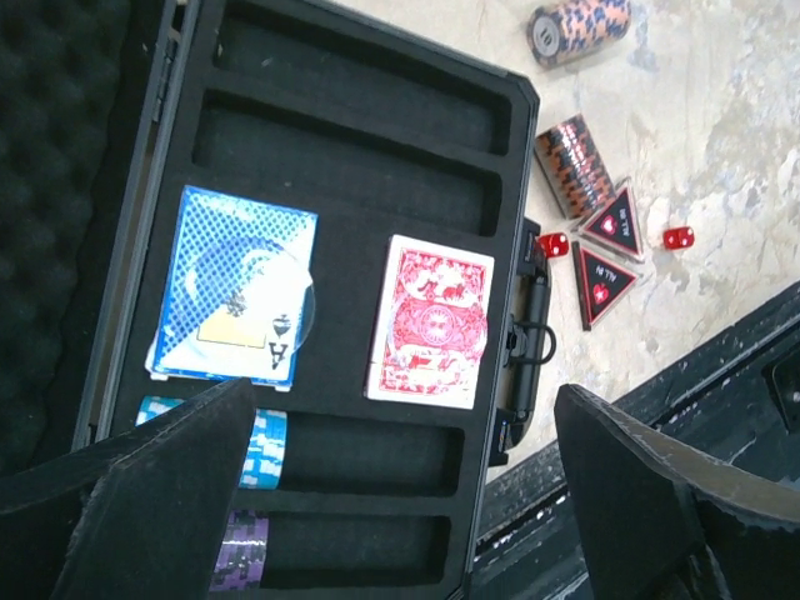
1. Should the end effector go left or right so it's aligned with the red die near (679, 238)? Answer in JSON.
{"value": "right"}
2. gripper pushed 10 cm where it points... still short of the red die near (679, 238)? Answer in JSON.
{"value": true}
